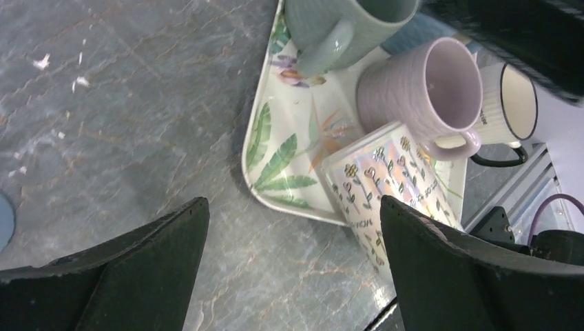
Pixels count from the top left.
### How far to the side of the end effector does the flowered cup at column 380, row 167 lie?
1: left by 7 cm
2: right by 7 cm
2

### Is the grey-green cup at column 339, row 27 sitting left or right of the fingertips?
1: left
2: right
2

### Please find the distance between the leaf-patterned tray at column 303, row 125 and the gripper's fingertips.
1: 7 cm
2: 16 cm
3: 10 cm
2

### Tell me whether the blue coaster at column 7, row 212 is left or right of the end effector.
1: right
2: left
2

